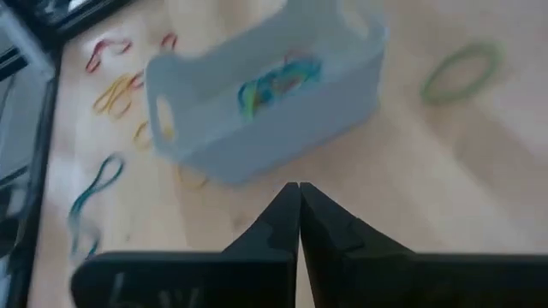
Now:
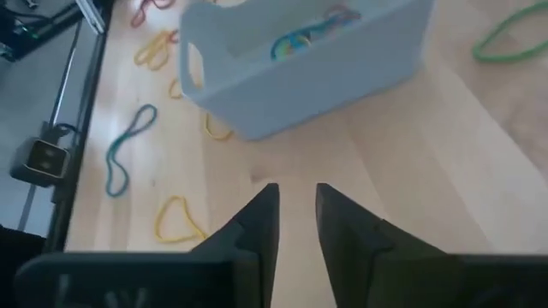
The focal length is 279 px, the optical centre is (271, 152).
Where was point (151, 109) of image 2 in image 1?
[117, 160]
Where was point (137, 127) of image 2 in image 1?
[103, 180]
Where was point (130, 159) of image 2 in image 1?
[99, 215]
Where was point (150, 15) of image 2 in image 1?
[106, 60]
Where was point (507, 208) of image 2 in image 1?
[468, 231]
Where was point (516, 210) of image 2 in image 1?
[476, 232]
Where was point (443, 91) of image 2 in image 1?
[401, 128]
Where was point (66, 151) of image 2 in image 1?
[18, 215]
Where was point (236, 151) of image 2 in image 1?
[215, 198]
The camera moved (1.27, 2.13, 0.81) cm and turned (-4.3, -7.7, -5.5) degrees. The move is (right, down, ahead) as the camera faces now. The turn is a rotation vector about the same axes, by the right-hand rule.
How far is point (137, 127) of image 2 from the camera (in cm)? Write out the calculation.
Same point in image 1: (103, 180)
Lens distortion: small
With the camera's turn undone = (103, 180) rotated by (4.3, 7.7, 5.5) degrees = (150, 144)
Parallax in y = 144 - 127 = 17 px
Pixels from centre = 144 - 152 = -8 px
Depth = (focal length * move down - pixels from centre * move ahead) / parallax = (279 * 2.13 - (-8) * 0.81) / 17 = (594.27 - (-6.48)) / 17 = 600.75 / 17 = 35.3 cm
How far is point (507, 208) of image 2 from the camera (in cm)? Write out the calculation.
Same point in image 1: (468, 231)
Lens distortion: small
With the camera's turn undone = (468, 231) rotated by (4.3, 7.7, 5.5) degrees = (516, 238)
Parallax in y = 238 - 208 = 30 px
Pixels from centre = 238 - 152 = 86 px
Depth = (focal length * move down - pixels from centre * move ahead) / parallax = (279 * 2.13 - 86 * 0.81) / 30 = (594.27 - 69.66) / 30 = 524.61 / 30 = 17.5 cm
